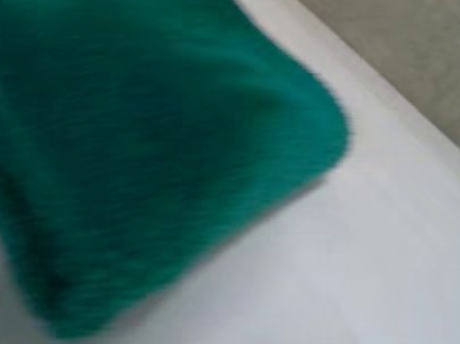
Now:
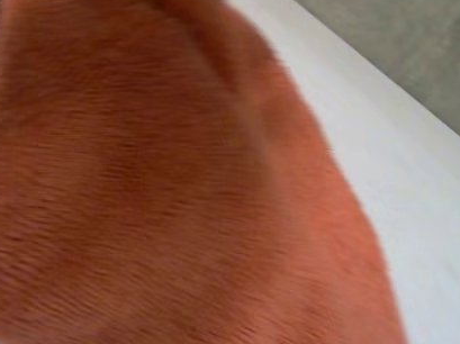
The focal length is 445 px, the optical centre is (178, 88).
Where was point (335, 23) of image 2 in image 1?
[371, 57]
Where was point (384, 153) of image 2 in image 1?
[437, 188]
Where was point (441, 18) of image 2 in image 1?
out of view
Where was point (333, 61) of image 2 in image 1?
[376, 93]
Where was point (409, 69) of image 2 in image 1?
[445, 108]
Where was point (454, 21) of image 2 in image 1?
out of view
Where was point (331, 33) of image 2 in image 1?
[367, 66]
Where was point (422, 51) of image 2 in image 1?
[459, 92]
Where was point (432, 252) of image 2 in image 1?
out of view
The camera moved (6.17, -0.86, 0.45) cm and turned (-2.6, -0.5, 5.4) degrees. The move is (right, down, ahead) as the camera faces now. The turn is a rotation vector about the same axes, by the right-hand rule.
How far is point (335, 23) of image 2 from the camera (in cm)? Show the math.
Match in image 1: (371, 57)
Lens distortion: small
Without the rotation = (371, 57) rotated by (2.6, 0.5, -5.4) degrees = (372, 18)
Disparity in x = 372 - 335 = 37 px
Pixels from centre = 372 - 178 = 194 px
Depth = (focal length · move right - pixels from centre · move ahead) / disparity = (445 · 6.17 - 194 · 0.45) / 37 = (2745.65 - 87.3) / 37 = 2658.35 / 37 = 71.8 cm
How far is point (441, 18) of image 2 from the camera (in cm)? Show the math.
Match in image 1: out of view, so can't triangulate
Depth by eye ≈ 60.9 cm
